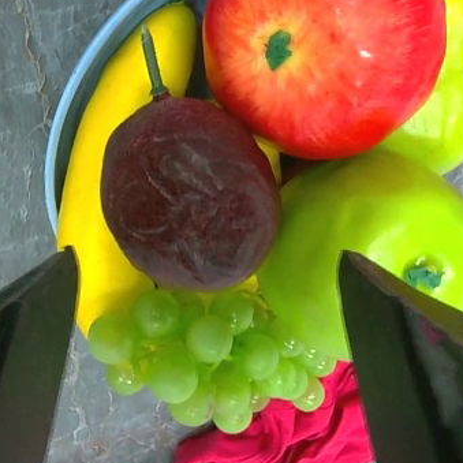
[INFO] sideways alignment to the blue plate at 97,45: Left by 3.7cm.
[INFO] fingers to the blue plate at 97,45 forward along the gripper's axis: 7.2cm.
